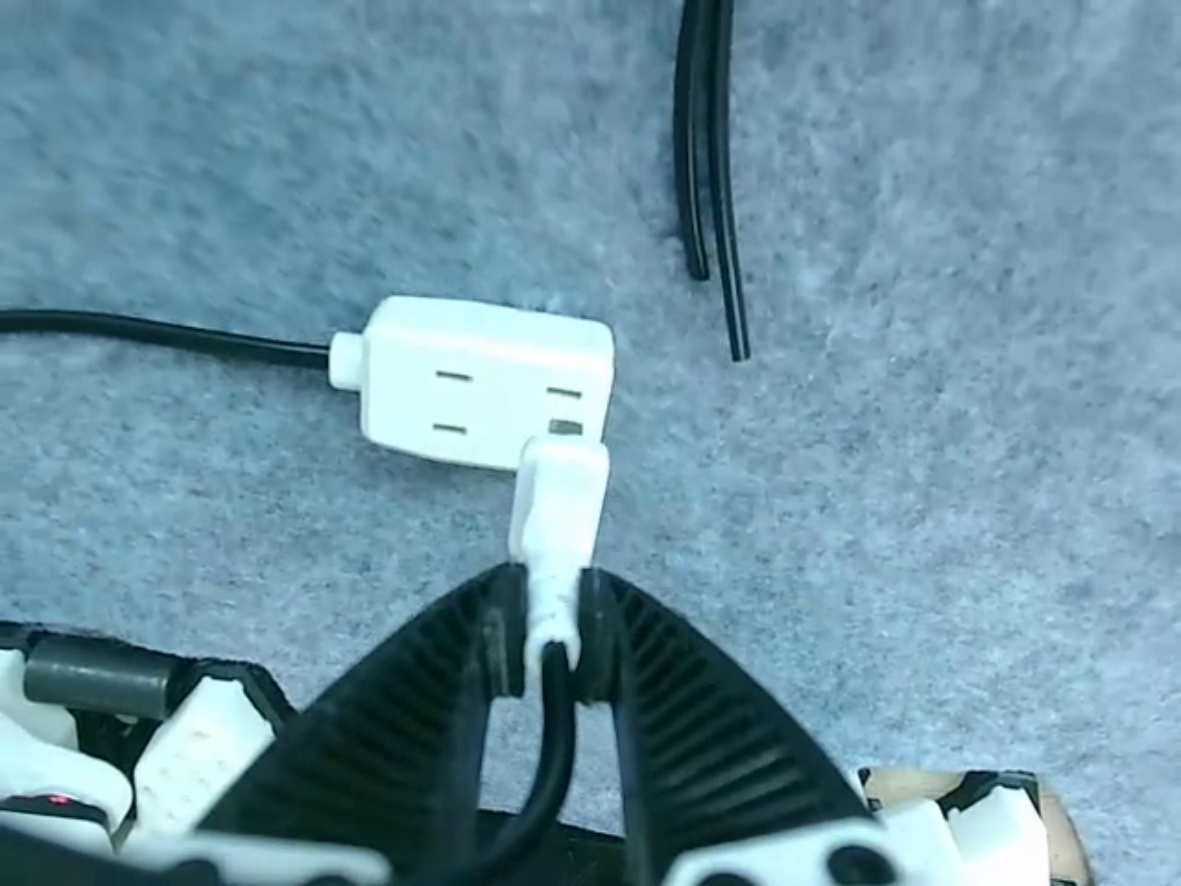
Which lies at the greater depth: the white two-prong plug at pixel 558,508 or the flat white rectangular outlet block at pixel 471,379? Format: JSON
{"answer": "flat white rectangular outlet block"}
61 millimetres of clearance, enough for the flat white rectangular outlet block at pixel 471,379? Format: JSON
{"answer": true}
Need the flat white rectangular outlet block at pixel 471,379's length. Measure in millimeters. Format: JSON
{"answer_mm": 58}
